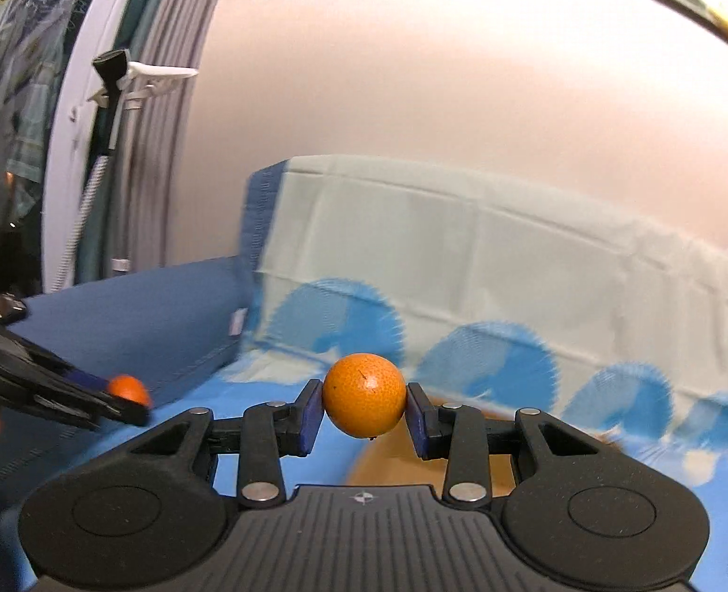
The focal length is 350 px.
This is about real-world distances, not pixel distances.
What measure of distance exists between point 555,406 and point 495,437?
0.599 m

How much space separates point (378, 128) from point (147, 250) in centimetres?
73.8

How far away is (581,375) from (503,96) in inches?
24.75

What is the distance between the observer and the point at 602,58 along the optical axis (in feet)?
1.897

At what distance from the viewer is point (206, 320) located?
56.0 centimetres

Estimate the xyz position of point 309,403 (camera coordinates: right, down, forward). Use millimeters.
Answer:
(-18, 35, 110)

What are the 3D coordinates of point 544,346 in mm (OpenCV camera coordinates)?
(324, 88, 570)

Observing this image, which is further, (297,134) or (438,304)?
(297,134)

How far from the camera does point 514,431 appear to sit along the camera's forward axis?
8.5 cm

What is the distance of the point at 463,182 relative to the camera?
613 millimetres

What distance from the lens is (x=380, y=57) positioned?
0.738m

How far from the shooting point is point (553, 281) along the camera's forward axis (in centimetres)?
56.8

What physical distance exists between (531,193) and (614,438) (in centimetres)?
50.2

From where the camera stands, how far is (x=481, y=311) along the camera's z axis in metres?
0.597

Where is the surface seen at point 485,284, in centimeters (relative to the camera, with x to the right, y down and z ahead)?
(21.4, -2.1, 59.6)

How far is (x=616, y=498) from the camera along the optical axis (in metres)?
0.045

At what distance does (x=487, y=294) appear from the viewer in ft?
1.953

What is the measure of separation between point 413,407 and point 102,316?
0.447m

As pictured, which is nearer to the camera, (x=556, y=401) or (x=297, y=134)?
(x=556, y=401)

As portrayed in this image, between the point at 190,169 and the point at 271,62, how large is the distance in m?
0.404

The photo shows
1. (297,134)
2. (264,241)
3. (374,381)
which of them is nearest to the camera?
(374,381)

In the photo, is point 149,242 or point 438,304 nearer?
point 438,304

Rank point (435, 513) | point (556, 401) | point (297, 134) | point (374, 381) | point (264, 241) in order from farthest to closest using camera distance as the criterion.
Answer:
point (297, 134) → point (264, 241) → point (556, 401) → point (374, 381) → point (435, 513)
